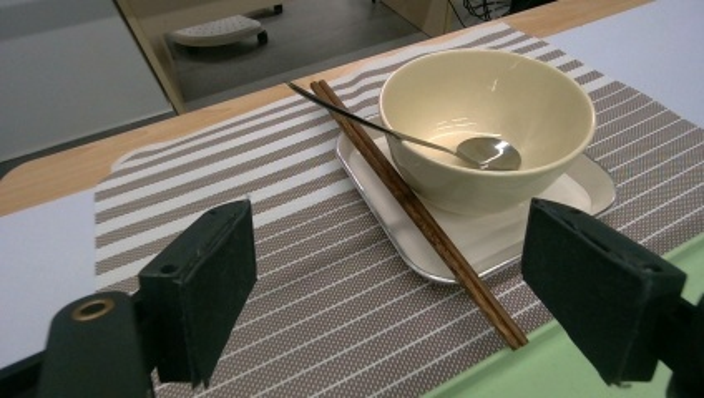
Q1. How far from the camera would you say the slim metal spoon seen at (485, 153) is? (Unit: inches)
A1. roughly 9.8 inches

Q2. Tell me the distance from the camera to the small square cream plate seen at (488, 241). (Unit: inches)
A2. roughly 8.8 inches

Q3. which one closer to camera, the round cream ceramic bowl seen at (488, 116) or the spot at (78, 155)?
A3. the round cream ceramic bowl seen at (488, 116)

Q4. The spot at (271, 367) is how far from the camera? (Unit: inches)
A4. roughly 7.3 inches

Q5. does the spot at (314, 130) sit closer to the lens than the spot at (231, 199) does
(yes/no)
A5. no

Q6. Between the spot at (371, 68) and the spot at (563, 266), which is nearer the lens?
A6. the spot at (563, 266)

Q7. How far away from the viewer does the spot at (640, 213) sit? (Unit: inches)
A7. roughly 9.2 inches

